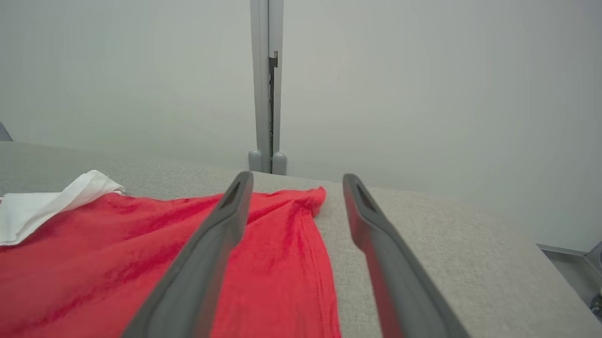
Give an estimate of the distance between the shirt near (141,263) and point (257,126).

17.9 inches

Is it the case that point (176,12) lies farther from the camera than the shirt near (141,263)?

yep

point (257,126) vs point (205,174), which is further away

point (257,126)

For this image, determine the depth of point (101,252).

7.8 inches

Report the depth value at point (242,148).

25.6 inches

Which one's nearer, point (311,251) or point (534,233)?

point (311,251)

